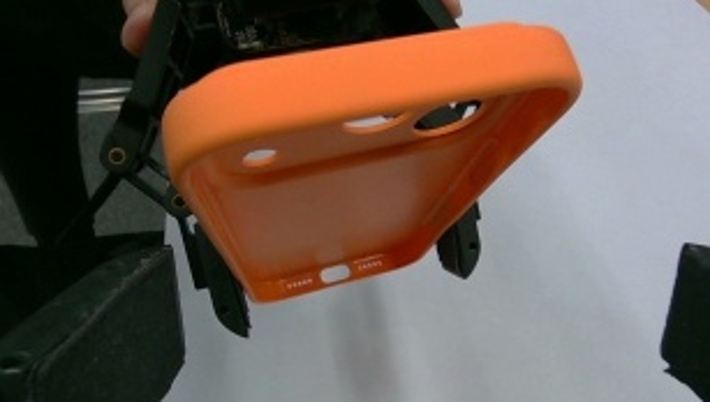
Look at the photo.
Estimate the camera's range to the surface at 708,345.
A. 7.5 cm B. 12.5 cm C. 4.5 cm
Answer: A
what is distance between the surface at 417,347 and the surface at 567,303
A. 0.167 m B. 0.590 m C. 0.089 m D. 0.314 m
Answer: C
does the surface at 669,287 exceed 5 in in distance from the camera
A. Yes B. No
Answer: A
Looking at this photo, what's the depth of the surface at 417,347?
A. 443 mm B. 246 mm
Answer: B
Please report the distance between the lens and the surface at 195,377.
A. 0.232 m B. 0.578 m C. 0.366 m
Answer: A
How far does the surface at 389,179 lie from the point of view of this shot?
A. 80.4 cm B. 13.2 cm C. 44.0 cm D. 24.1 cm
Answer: B
